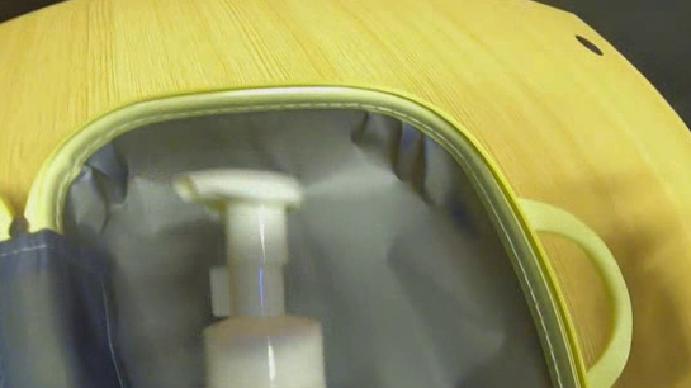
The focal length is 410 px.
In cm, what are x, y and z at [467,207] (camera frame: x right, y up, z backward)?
(7.0, -0.6, -22.8)

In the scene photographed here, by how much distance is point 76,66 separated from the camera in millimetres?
296

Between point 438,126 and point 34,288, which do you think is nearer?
point 34,288

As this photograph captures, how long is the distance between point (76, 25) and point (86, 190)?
0.29 meters

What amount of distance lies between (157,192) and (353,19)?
0.987 ft

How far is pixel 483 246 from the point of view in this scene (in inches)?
8.56

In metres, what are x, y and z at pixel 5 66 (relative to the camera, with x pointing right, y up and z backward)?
(-0.313, 0.176, -0.283)

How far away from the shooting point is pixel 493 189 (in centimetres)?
21.8

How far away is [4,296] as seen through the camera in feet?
0.40

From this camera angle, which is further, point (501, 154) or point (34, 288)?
point (501, 154)

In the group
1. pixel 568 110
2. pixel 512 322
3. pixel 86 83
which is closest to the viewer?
pixel 512 322

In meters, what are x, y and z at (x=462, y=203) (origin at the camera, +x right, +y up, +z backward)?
(0.068, -0.004, -0.231)

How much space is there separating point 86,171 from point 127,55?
0.20 metres

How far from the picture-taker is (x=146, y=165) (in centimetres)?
21.7

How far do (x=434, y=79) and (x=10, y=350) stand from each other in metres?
0.39

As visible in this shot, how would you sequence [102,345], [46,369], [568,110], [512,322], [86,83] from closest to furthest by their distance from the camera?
[46,369]
[102,345]
[512,322]
[86,83]
[568,110]

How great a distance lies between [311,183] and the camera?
249 millimetres

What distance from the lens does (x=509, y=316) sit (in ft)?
0.65

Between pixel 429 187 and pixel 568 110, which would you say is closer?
pixel 429 187

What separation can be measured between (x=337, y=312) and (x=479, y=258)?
88 millimetres

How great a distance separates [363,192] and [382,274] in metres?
0.06

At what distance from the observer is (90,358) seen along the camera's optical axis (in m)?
0.13

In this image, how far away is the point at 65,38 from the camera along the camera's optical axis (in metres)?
0.32
